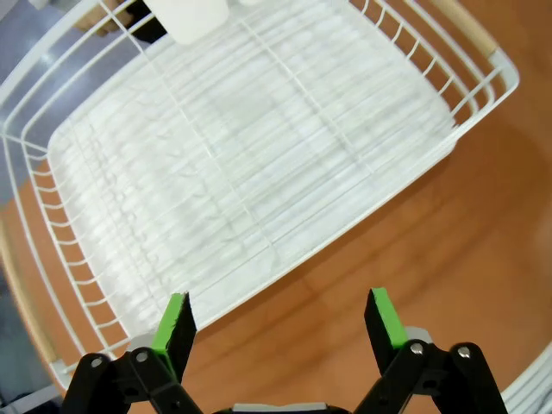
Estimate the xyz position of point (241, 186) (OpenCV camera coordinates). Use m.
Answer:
(-0.034, -0.026, 0.320)

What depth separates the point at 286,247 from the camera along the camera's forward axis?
307 millimetres

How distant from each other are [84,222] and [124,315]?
12.5cm

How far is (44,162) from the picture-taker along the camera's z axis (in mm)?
360

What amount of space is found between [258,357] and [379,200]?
0.663ft

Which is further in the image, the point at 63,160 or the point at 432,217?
the point at 63,160

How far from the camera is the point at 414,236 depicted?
294 millimetres

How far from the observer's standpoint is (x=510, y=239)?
279mm

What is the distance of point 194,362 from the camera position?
0.304 metres

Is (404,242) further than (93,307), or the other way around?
(93,307)

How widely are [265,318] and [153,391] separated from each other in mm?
224

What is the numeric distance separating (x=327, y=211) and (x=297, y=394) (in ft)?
0.635

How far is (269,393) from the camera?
11.44 inches

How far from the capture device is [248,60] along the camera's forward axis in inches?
13.24

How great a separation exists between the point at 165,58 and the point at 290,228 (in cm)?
26.8

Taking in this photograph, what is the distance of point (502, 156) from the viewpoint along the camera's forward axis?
11.40 inches

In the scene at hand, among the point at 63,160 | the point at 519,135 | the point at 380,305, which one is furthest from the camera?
the point at 63,160

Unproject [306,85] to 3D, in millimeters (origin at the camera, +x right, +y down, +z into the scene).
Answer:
(35, -139, 324)

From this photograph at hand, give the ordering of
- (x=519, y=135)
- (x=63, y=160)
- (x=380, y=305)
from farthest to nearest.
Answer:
(x=63, y=160), (x=519, y=135), (x=380, y=305)

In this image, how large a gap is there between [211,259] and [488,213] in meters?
0.303

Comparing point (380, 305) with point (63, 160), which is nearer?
point (380, 305)

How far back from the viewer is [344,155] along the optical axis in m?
0.311

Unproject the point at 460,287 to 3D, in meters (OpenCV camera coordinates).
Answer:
(0.194, 0.079, 0.282)
